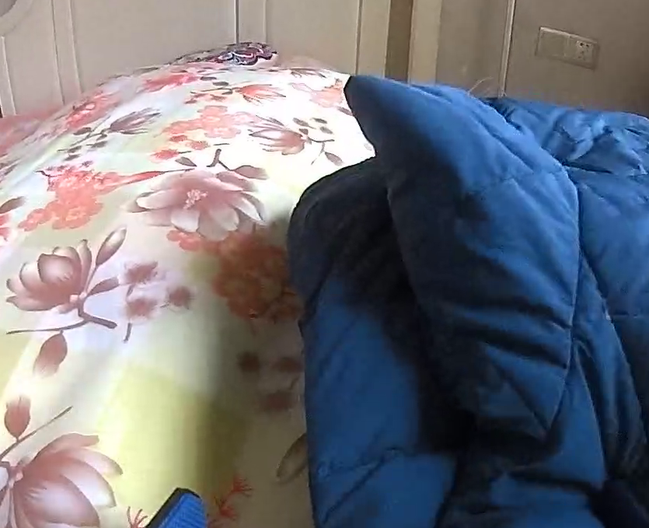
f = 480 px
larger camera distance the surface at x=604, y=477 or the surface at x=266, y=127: the surface at x=266, y=127
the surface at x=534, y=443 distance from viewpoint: 9.4 centimetres
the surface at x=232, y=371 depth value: 19.9 centimetres
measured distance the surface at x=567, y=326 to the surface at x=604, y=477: 3.7 centimetres
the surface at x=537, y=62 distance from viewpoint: 110.6 centimetres
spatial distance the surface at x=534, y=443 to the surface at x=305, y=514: 9.5 centimetres
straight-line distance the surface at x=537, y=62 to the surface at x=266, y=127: 102.8 centimetres
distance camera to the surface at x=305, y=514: 15.4 centimetres
